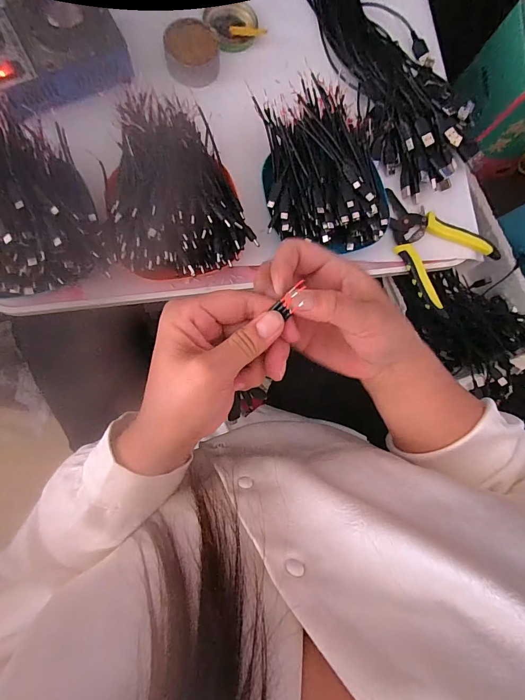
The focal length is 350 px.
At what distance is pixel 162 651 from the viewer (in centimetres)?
17.1

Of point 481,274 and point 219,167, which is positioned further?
point 481,274

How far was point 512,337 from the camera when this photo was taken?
2.191ft

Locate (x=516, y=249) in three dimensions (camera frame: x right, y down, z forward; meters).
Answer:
(0.502, -0.199, 0.698)

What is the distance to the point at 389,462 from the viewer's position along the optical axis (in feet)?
0.89

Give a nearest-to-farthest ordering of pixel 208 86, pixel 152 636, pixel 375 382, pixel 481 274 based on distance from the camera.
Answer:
pixel 152 636 → pixel 375 382 → pixel 208 86 → pixel 481 274

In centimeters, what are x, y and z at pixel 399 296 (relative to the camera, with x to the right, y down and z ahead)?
(24.5, -9.6, 63.5)

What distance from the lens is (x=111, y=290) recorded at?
15.17 inches

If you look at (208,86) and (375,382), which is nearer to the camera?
(375,382)

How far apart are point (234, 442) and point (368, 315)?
183mm

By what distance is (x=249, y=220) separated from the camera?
0.38 meters

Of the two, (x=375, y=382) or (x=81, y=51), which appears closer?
(x=375, y=382)

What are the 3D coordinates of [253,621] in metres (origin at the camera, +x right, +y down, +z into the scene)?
(-0.004, 0.137, 0.177)

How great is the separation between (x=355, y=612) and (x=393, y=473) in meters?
0.10

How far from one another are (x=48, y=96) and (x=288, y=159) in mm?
255

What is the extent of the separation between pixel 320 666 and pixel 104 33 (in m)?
0.57

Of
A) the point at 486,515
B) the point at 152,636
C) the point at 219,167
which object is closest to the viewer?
the point at 152,636

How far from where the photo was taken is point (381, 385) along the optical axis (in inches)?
11.32

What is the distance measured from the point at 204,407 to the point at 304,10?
0.54 meters

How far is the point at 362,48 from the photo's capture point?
0.43 m

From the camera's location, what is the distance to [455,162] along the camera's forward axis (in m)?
0.44

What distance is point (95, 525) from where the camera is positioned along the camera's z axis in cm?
23.6

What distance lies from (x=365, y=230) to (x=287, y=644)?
359 mm
